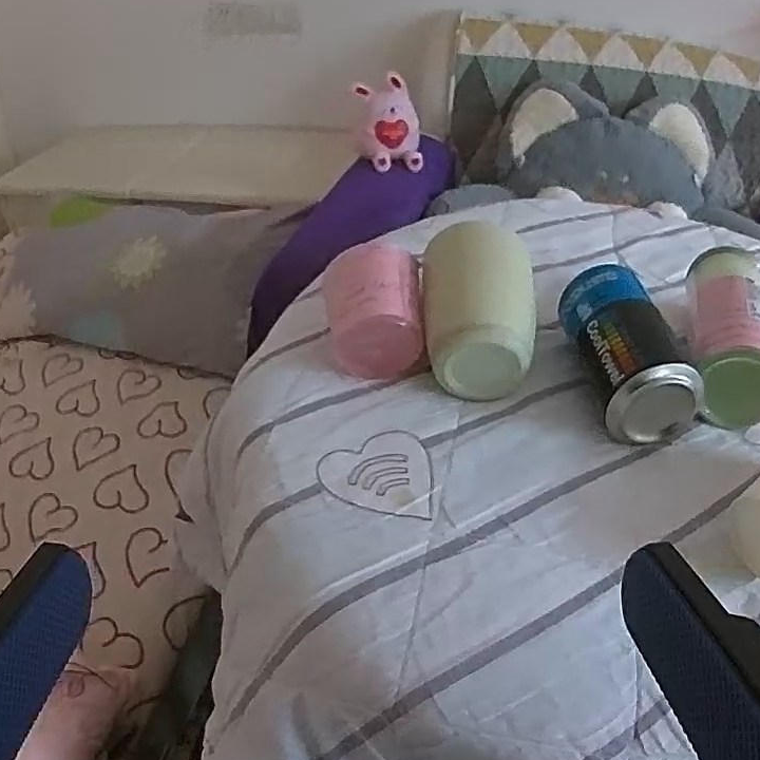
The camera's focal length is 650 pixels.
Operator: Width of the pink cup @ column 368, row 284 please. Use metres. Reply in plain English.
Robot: The true width of the pink cup @ column 368, row 284 is 0.058 m.
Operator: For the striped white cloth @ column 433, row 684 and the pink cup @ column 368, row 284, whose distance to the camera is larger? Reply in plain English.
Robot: As for the striped white cloth @ column 433, row 684 and the pink cup @ column 368, row 284, the farther away is the pink cup.
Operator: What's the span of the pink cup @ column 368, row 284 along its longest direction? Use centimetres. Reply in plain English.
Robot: At full length, the pink cup @ column 368, row 284 measures close to 9.1 cm.
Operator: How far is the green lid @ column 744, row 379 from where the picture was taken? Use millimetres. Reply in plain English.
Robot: From where the picture was taken, the green lid @ column 744, row 379 is about 354 mm away.
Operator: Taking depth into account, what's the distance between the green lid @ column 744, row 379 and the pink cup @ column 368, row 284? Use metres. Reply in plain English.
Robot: The distance from the green lid @ column 744, row 379 to the pink cup @ column 368, row 284 is 0.250 m.
